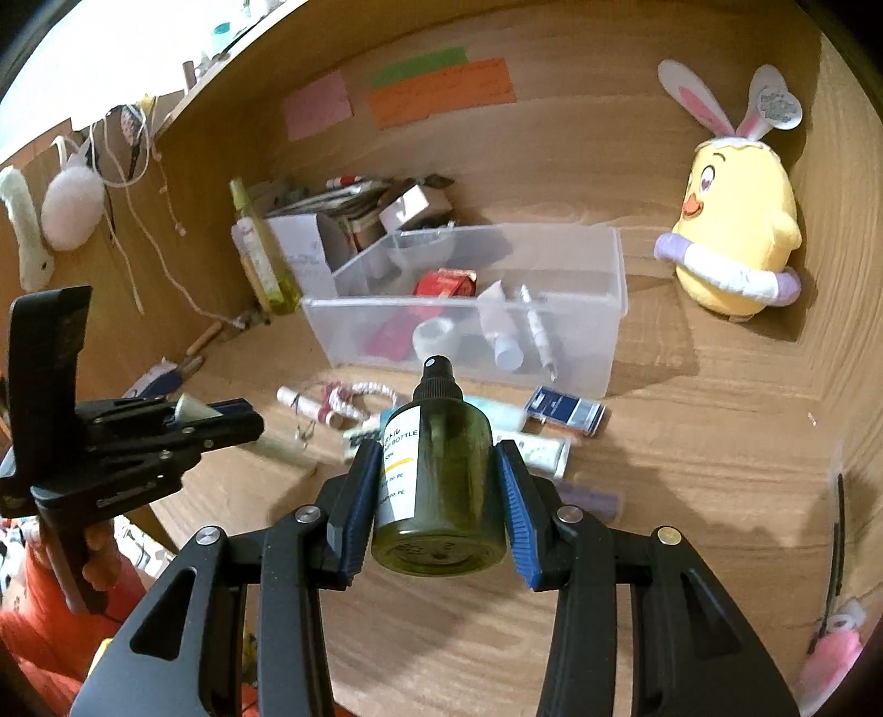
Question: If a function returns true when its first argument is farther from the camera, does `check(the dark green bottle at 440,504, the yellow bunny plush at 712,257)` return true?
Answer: no

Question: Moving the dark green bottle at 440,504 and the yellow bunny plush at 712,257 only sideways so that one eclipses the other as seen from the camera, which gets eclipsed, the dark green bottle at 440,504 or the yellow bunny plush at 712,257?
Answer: the yellow bunny plush

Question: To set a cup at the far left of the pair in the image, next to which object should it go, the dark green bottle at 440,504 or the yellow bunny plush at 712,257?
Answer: the dark green bottle

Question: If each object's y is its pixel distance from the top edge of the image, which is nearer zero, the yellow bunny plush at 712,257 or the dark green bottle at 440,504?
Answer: the yellow bunny plush

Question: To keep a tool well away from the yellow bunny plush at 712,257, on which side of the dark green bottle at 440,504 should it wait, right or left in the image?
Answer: left

